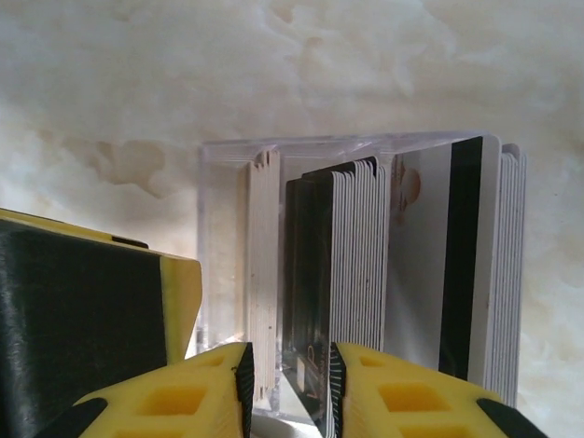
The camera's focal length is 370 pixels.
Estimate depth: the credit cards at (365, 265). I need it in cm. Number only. 11.1
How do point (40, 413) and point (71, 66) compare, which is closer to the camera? point (40, 413)
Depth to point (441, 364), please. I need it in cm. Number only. 11.2
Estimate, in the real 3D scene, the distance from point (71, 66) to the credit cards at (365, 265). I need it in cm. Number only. 19.2
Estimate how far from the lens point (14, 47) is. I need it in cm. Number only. 20.1
